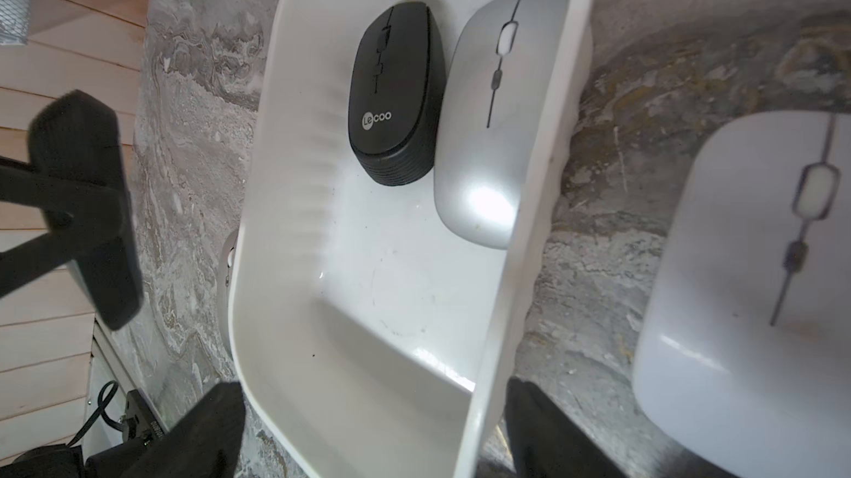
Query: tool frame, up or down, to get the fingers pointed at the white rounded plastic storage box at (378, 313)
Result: Down
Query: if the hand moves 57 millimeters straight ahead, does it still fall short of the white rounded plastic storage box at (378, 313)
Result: Yes
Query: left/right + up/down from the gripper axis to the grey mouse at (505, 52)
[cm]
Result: 6 centimeters right / 7 centimeters up
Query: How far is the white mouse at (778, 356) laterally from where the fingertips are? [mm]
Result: 117 millimeters right
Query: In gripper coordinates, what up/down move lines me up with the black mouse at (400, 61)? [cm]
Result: 6 centimeters up
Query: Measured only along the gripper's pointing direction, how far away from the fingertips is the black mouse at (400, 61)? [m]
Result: 0.14 meters
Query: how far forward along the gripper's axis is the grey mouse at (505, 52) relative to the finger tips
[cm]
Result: 11 centimeters
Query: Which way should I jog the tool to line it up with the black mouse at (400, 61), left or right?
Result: Right
